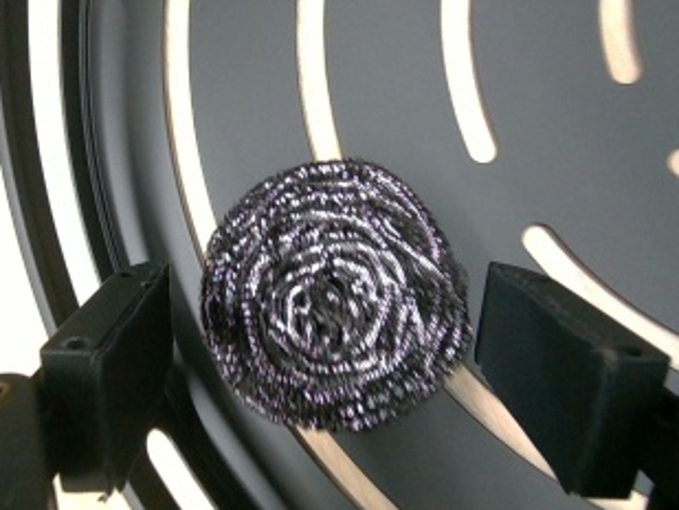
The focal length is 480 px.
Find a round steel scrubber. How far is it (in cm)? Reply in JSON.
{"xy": [330, 293], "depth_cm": 9.4}
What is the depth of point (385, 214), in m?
0.095
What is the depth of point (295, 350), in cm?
9.6
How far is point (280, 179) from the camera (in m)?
0.102
